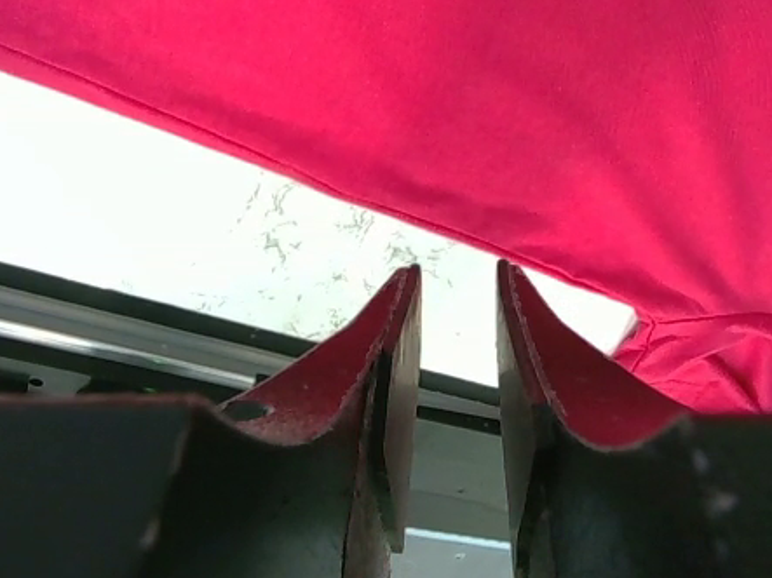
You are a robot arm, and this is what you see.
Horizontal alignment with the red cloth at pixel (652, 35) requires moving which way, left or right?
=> right
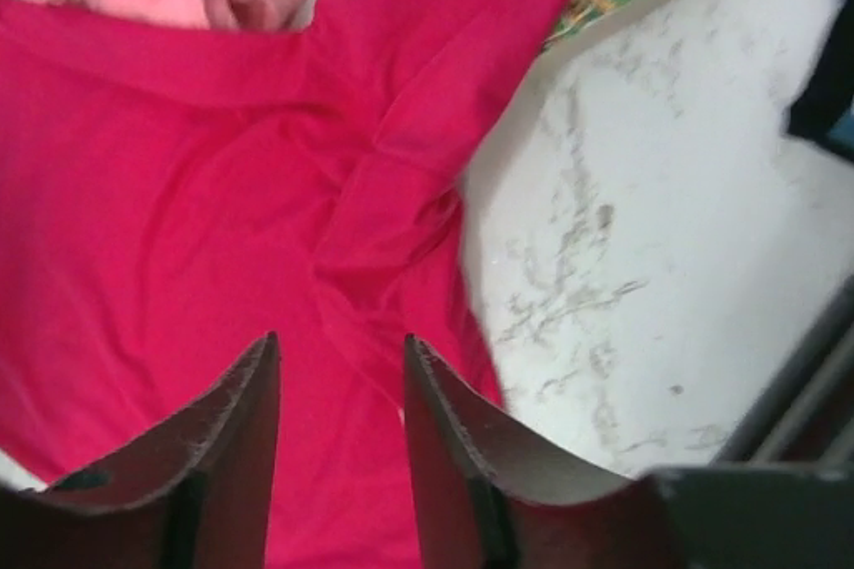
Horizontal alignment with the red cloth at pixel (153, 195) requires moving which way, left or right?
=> left
